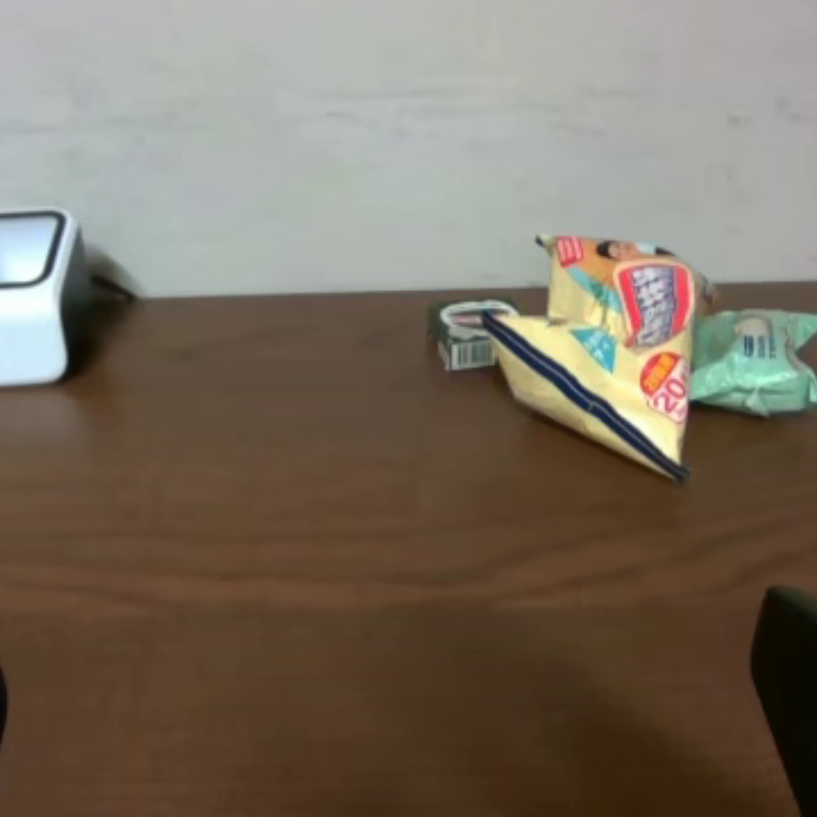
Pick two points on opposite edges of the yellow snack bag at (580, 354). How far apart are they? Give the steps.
Real size: about 10.2 cm
Edges: (495, 347), (688, 363)
Size in pixels = sqrt((688 - 495)^2 + (363 - 347)^2) = 194 px
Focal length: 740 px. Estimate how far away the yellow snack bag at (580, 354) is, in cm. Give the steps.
Distance = focal length * real size / size in pixels = 740 * 10.2 / 194 = 38.9 cm
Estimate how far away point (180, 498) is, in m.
0.39
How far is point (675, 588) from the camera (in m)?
0.32
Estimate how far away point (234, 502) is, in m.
0.39
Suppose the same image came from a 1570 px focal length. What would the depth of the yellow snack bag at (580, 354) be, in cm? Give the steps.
Distance = focal length * real size / size in pixels = 1570 * 10.2 / 194 = 82.5 cm
